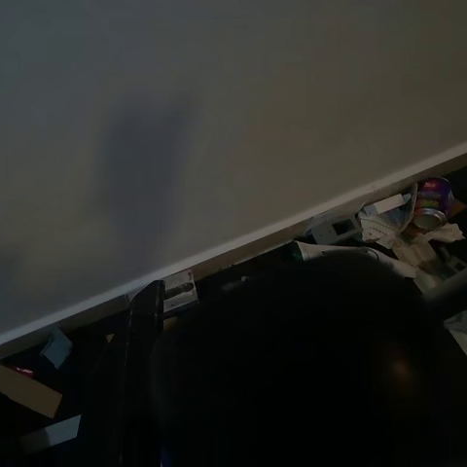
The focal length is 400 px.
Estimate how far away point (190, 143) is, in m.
0.381
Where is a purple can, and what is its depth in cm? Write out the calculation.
Position in the image: (434, 201)
Edge pixels: (417, 201), (451, 207)
Span in pixels = sqrt((451 - 417)^2 + (207 - 201)^2) = 35 px
Real span ≈ 5.7 cm
Depth = focal length * real span / span in pixels = 400 * 5.7 / 35 = 65.1 cm
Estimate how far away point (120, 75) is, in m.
0.283
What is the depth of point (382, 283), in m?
0.080
